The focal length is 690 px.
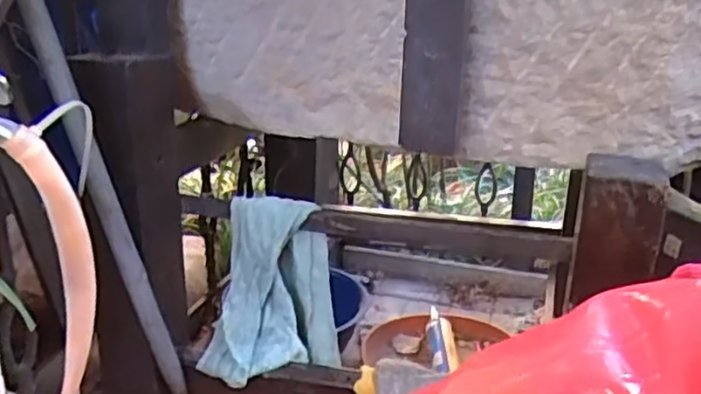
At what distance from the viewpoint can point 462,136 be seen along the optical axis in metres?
0.861

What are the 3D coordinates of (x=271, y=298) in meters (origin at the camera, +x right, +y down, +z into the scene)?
(-0.103, 0.135, 0.940)

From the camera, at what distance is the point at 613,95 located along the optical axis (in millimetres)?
794

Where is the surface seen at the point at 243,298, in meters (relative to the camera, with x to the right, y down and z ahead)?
(-0.138, 0.134, 0.936)

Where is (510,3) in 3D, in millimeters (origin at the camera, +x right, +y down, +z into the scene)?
(191, -231, 798)

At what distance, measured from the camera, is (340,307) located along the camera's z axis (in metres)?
1.359

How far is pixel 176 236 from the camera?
0.968 meters

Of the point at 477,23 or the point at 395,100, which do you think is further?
the point at 395,100

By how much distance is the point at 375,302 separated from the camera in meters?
1.619

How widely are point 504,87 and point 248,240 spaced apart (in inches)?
15.14

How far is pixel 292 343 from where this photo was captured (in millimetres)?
952

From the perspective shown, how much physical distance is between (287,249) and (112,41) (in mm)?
339

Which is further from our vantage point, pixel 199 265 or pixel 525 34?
pixel 199 265

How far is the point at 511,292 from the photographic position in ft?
5.391

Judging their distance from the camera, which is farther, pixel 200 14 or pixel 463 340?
pixel 463 340

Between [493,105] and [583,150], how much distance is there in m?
0.126

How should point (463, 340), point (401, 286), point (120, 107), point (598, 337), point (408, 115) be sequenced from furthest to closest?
point (401, 286)
point (463, 340)
point (120, 107)
point (408, 115)
point (598, 337)

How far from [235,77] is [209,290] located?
678 millimetres

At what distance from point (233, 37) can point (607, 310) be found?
0.713 metres

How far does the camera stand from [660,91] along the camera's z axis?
0.777 meters

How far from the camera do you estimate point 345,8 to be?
0.858 metres

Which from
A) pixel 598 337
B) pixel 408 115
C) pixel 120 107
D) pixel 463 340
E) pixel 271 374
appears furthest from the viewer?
pixel 463 340

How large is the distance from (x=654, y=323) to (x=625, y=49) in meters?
0.560
